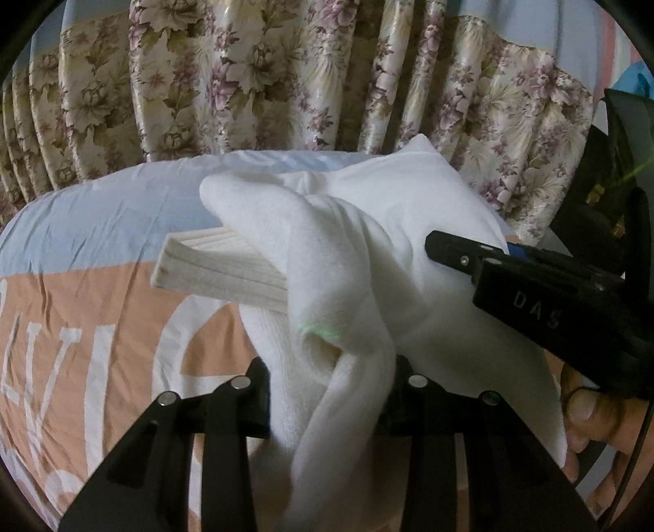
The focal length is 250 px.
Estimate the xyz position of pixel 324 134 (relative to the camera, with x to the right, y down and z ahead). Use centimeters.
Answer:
(-0.7, -29.8, 50.6)

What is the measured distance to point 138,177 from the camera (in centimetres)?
30.3

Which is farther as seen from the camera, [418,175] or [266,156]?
[266,156]

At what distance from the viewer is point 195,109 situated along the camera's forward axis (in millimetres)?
479

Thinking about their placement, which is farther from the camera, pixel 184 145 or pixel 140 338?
pixel 184 145

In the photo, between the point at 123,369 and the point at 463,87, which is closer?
the point at 123,369

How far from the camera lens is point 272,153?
1.225ft

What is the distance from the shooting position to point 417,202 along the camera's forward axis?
15.4 centimetres

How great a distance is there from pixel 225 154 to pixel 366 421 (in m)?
0.422

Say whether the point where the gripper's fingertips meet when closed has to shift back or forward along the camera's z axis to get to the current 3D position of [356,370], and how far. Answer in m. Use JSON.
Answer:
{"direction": "back", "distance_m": 0.052}

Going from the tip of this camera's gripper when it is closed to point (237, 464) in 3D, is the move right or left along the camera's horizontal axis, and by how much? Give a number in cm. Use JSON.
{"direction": "left", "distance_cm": 2.1}

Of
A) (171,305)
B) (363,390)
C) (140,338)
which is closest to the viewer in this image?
(363,390)

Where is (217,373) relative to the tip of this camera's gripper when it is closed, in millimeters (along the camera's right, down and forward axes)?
(-74, 36, 17)

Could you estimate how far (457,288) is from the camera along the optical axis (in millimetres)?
121

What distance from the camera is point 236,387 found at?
74 millimetres

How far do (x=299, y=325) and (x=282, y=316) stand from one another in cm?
3.0

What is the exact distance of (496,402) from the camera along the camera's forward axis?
61 mm

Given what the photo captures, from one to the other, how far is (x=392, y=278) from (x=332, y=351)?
6.4 cm

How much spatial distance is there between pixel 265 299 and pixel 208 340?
8.8cm

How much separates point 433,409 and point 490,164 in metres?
0.712

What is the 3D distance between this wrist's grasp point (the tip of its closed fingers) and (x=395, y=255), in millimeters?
59

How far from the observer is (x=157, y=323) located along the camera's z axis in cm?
16.3

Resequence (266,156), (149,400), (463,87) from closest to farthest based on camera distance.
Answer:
1. (149,400)
2. (266,156)
3. (463,87)

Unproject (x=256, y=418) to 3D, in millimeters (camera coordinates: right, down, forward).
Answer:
(-22, 47, 67)

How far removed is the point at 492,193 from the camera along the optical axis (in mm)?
561

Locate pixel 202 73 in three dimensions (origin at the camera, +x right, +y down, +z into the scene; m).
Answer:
(-0.295, -0.458, 0.403)

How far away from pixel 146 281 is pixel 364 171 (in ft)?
0.710
